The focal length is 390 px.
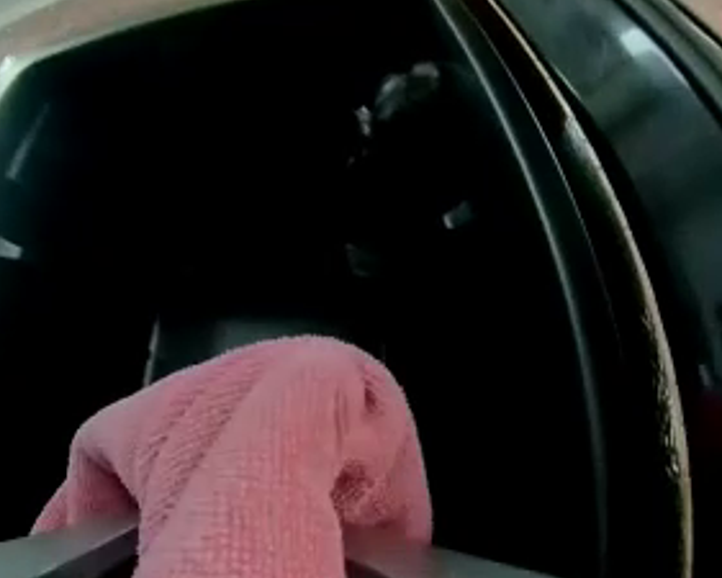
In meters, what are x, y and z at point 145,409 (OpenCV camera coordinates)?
(-0.052, 0.031, 0.084)

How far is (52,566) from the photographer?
0.140ft

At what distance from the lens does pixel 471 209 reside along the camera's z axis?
0.673 ft

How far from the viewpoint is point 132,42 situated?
22.9 centimetres

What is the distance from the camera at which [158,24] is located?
225mm

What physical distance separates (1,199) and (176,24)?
18.4 centimetres

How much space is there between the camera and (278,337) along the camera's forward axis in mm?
444

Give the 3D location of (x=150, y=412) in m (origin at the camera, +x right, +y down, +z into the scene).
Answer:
(-0.050, 0.031, 0.083)

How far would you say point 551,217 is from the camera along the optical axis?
0.472 feet

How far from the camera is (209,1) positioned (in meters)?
0.229

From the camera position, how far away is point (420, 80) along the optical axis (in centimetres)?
23.2

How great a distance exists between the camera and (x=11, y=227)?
206 millimetres

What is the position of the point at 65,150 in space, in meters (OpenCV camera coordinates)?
(-0.245, -0.130, 0.262)
